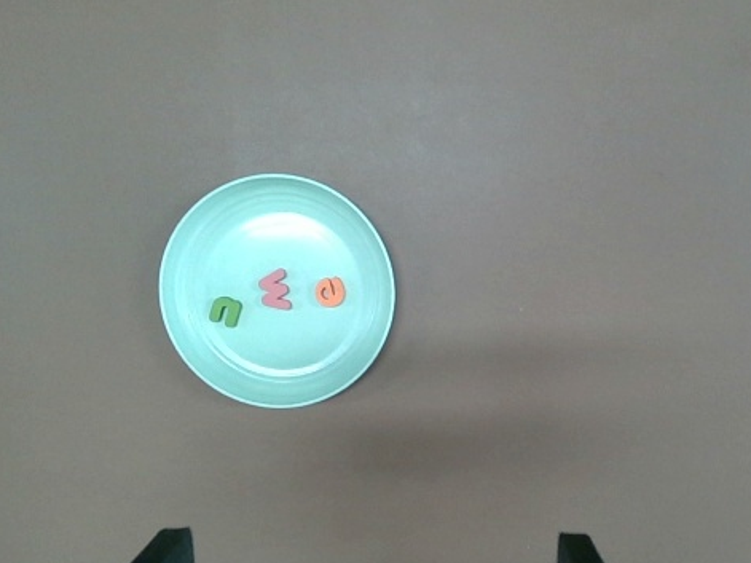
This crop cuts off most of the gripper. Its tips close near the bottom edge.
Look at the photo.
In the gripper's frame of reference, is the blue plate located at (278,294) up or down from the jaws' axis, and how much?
Up: 40 millimeters.
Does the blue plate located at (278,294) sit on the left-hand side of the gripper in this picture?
Yes.
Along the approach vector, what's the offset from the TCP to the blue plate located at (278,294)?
About 383 millimeters.
